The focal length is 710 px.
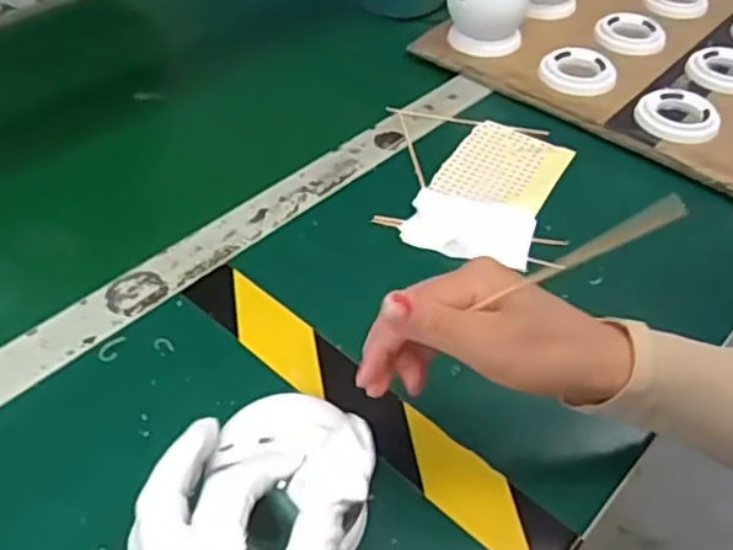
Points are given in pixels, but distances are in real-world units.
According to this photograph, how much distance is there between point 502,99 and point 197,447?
0.475 meters

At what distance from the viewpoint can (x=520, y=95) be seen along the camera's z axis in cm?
66.6

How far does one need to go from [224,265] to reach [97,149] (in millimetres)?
471

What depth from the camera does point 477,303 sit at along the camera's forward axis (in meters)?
0.312

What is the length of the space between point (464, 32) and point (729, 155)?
0.284 m

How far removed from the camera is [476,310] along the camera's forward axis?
313mm

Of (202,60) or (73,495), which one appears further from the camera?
(202,60)

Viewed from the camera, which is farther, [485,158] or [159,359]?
[485,158]

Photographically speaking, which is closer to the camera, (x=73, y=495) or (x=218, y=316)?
(x=73, y=495)

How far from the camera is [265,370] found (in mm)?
448

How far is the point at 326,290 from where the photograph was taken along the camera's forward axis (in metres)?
0.491

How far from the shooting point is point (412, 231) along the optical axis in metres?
0.535

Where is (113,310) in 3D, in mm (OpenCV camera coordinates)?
(-167, 24, 488)

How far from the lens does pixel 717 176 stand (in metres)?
0.570

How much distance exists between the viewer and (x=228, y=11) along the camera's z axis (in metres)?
0.834

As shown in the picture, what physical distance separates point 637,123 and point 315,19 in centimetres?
39.3

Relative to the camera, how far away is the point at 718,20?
0.777m

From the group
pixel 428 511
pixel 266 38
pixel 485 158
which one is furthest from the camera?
pixel 266 38

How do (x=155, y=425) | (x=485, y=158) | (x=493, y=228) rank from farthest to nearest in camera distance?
1. (x=485, y=158)
2. (x=493, y=228)
3. (x=155, y=425)

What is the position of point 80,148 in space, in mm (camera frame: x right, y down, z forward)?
(-344, -153, 896)

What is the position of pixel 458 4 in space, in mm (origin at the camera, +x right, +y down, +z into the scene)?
(90, -264, 691)

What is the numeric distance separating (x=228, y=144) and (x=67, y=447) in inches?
22.33

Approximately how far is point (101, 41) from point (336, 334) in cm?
53.4
